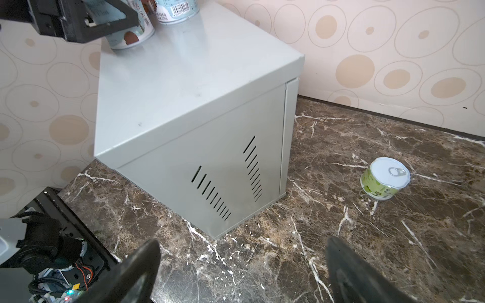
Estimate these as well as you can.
<question>how far left-right is the green can relative to the hand
[A] left: 32.7 centimeters
[B] right: 32.7 centimeters</question>
<answer>B</answer>
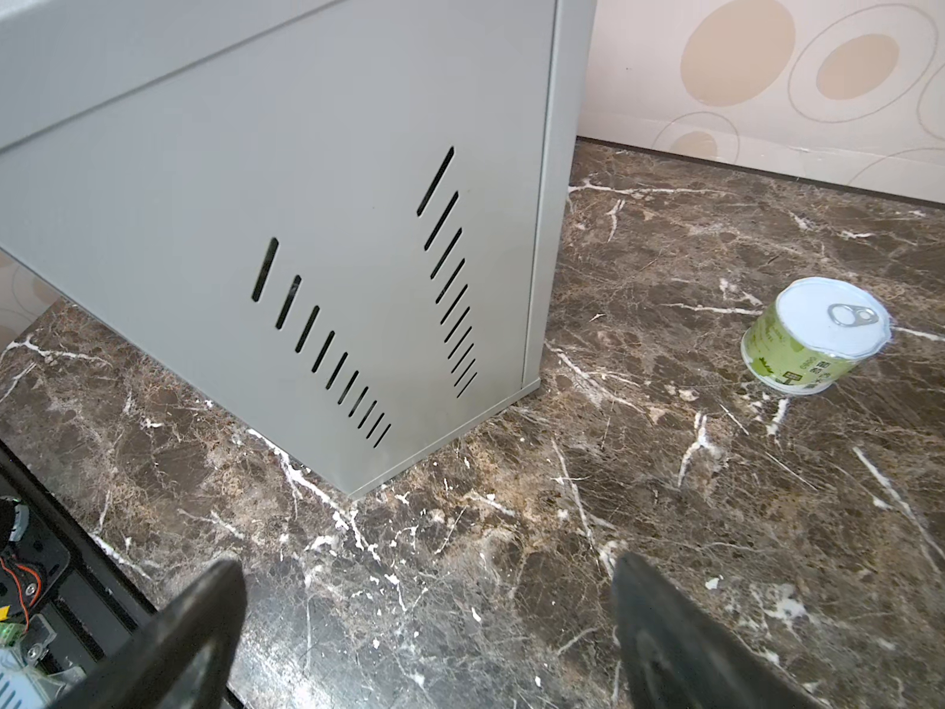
<question>how far left-right is the green can relative to the hand
[A] left: 32.3 centimeters
[B] right: 32.3 centimeters</question>
<answer>B</answer>
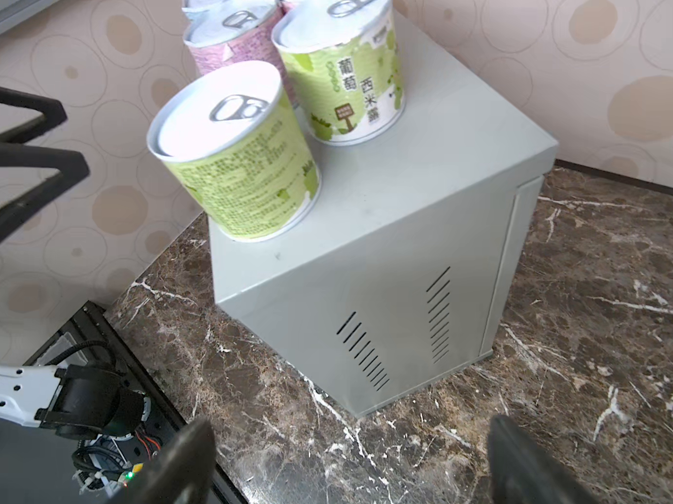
<question>how far left-right is the pink can at (232, 36) relative to the hand
[A] right: 7.6 centimeters
[B] left: 7.6 centimeters</question>
<answer>B</answer>
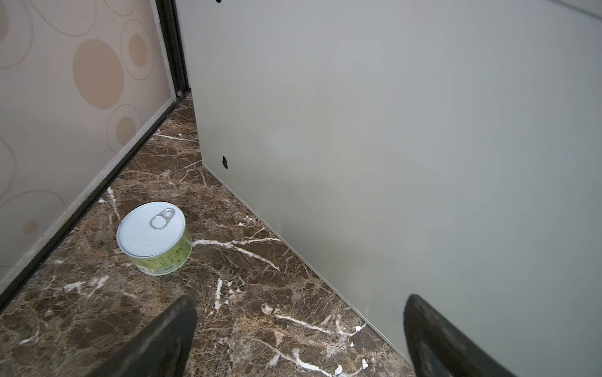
<question>how far left-right is the green can relative to the hand
[A] left: 18.2 centimeters
[B] right: 18.2 centimeters</question>
<answer>A</answer>
